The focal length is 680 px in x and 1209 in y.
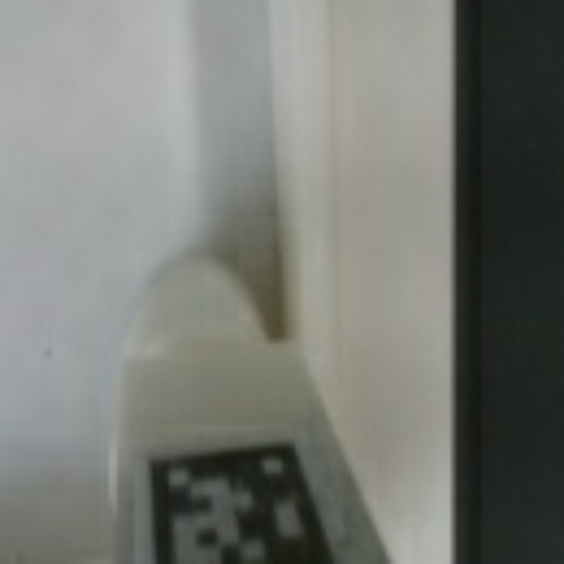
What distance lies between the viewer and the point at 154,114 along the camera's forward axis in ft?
0.45

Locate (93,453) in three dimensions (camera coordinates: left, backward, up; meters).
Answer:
(0.040, -0.143, -0.021)

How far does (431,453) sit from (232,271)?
44 mm

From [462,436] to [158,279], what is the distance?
72mm

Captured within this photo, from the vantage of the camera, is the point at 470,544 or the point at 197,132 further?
the point at 470,544

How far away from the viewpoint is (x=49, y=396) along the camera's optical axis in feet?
0.46

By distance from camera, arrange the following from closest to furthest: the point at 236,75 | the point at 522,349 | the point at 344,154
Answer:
the point at 344,154, the point at 236,75, the point at 522,349

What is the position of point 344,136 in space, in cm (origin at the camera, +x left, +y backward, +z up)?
(-1.0, -11.7, 1.4)

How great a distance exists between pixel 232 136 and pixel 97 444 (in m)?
0.05

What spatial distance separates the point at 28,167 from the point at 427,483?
8.4 cm

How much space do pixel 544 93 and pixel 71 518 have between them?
11.2 centimetres

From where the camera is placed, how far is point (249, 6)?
0.447ft

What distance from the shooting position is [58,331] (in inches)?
5.44

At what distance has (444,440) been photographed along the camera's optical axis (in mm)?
129

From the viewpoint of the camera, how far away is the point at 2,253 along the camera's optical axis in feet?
0.44

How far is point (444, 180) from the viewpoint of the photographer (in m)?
0.12

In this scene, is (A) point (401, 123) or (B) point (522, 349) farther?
(B) point (522, 349)

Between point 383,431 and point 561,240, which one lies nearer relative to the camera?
point 383,431

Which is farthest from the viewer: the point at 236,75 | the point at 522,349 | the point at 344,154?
the point at 522,349

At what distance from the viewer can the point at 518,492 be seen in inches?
6.46

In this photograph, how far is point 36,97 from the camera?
13.1 centimetres

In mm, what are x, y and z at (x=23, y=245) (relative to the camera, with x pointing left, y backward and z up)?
(52, -135, 4)

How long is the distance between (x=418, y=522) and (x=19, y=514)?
0.08 metres
